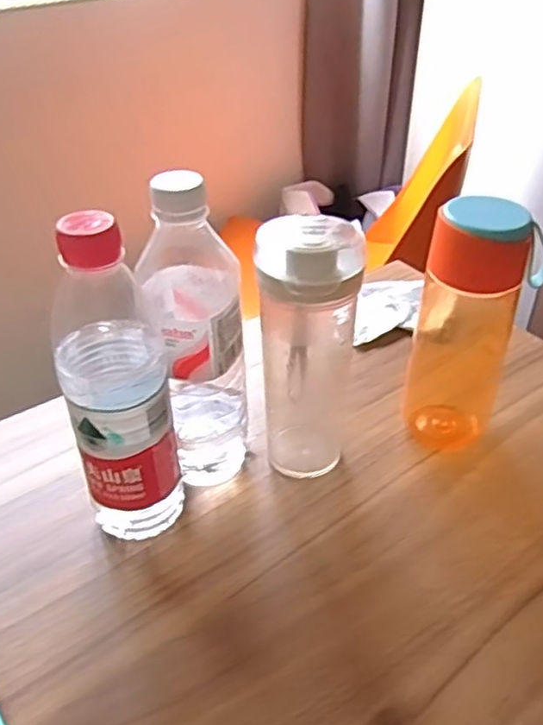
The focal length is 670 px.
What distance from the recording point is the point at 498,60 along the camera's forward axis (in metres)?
1.39

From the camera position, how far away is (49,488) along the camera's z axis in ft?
1.70

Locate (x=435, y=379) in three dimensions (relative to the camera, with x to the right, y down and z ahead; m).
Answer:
(0.132, 0.014, 0.531)

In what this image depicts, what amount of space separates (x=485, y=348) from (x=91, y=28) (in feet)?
3.88

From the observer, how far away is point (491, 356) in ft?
1.72

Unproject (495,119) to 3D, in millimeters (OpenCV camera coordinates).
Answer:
(480, -519, 1435)

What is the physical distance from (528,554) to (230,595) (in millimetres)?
205

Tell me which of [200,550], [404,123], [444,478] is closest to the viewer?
[200,550]

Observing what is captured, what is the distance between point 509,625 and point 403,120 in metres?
1.41

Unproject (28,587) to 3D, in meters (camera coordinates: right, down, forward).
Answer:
(-0.157, 0.146, 0.433)

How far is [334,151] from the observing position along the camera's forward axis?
5.668ft

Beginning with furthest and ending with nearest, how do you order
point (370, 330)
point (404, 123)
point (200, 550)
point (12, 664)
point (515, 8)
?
point (404, 123), point (515, 8), point (370, 330), point (200, 550), point (12, 664)

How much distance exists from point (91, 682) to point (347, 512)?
0.20 metres

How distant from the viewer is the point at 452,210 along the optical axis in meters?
0.43

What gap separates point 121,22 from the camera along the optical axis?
138.5 centimetres

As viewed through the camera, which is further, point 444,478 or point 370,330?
point 370,330

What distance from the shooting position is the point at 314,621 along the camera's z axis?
1.347ft

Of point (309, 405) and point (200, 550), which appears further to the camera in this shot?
point (309, 405)

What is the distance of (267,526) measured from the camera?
472mm

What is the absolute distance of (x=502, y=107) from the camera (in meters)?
1.41

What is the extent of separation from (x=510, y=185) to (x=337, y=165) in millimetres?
476

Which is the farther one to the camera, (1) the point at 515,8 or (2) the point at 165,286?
(1) the point at 515,8

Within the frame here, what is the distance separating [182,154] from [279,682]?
1.40 meters
